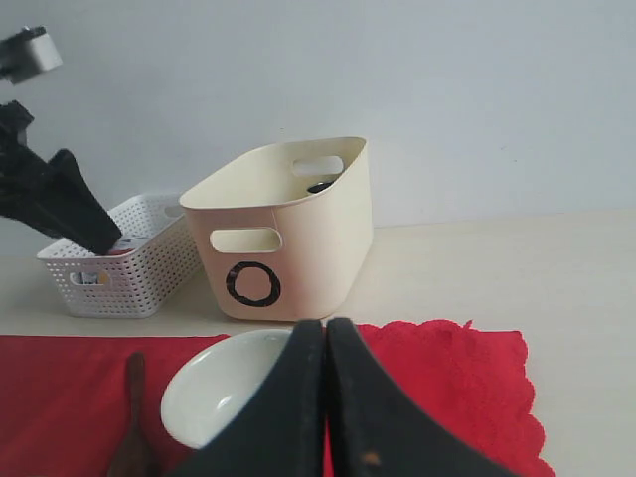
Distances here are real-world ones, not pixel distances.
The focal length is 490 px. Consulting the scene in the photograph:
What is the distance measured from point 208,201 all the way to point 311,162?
16.3cm

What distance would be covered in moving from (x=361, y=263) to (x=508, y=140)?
0.225m

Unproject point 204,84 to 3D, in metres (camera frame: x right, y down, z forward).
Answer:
(-0.141, -0.167, 0.616)

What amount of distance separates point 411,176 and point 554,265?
19.7 centimetres

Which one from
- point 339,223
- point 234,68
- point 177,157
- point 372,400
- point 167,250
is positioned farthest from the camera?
point 177,157

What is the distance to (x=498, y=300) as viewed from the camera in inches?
17.78

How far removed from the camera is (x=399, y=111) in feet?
1.913

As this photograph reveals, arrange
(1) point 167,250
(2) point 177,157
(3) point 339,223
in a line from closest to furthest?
(3) point 339,223, (1) point 167,250, (2) point 177,157

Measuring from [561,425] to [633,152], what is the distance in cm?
37.3

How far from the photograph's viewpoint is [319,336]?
0.104 m

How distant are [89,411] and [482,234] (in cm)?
43.8

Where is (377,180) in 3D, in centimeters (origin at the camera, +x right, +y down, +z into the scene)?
(7.7, -4.9, 62.6)

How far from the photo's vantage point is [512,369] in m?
0.344

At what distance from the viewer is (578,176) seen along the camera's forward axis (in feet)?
1.896

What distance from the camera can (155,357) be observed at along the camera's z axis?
16.56 inches

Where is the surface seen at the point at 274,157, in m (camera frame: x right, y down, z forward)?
(-0.054, -0.079, 0.634)

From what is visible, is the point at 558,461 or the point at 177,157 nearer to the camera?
the point at 558,461

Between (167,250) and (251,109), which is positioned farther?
(251,109)

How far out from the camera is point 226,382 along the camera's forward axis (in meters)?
0.338

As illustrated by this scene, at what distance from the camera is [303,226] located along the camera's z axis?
408 mm

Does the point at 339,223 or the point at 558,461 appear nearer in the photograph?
the point at 558,461

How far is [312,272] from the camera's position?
431 millimetres

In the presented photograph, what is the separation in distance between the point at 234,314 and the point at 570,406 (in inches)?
11.44
